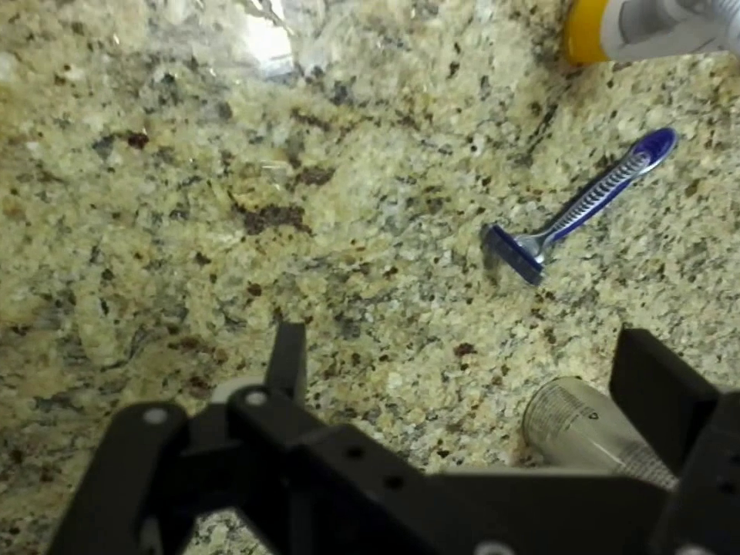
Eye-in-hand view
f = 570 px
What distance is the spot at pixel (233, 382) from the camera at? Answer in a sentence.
It's about 10.9 inches away.
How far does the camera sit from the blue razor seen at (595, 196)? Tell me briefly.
About 12.7 inches from the camera.
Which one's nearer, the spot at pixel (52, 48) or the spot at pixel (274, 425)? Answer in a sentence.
The spot at pixel (274, 425) is closer.
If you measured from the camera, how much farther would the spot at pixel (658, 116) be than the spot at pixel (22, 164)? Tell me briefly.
4.7 inches farther.
